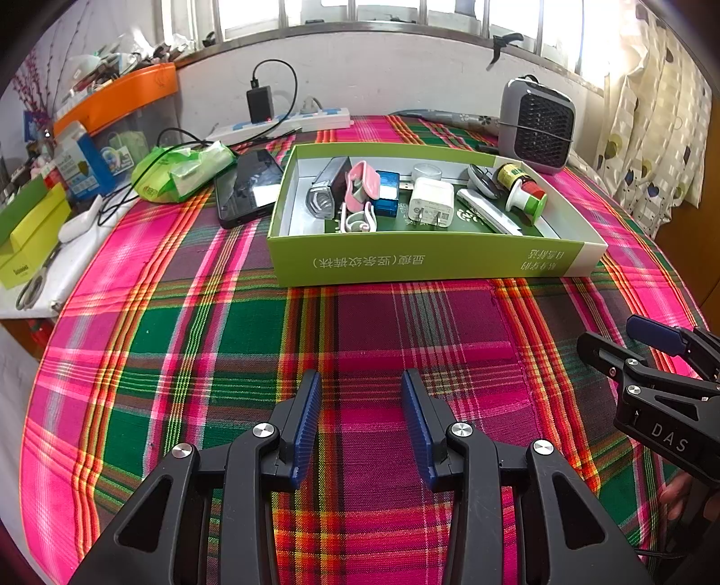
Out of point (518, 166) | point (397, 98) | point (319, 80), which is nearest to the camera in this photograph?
point (518, 166)

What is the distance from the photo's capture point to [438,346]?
13.9cm

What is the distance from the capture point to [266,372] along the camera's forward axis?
0.131 meters

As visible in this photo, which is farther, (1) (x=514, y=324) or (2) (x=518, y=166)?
(2) (x=518, y=166)

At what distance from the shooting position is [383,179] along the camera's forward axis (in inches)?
8.16

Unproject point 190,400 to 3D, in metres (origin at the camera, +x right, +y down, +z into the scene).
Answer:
(-0.088, 0.049, 0.119)

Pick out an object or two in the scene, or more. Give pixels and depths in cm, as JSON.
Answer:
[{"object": "blue block", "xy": [387, 194], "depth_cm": 19.3}, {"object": "shallow green box", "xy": [432, 261], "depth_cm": 14.7}, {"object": "black phone", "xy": [248, 187], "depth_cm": 24.0}, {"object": "green wipes pack", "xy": [185, 173], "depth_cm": 22.5}, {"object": "green-capped stamp", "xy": [528, 200], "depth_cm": 19.5}, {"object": "white charger", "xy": [431, 203], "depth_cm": 18.2}]

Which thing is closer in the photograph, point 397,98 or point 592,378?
point 592,378

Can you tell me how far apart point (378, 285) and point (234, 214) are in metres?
0.142

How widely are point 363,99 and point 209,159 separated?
379 millimetres

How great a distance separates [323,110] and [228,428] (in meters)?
0.511

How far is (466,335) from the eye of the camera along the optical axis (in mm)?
143

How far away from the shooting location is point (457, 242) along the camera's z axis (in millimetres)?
136

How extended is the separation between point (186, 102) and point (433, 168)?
1.929 feet

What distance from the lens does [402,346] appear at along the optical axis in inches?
5.50

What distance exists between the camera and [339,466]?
103mm

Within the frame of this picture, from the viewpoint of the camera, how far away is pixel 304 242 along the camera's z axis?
12.9cm

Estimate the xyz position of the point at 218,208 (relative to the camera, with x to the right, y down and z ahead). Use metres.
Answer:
(-0.128, -0.089, 0.218)
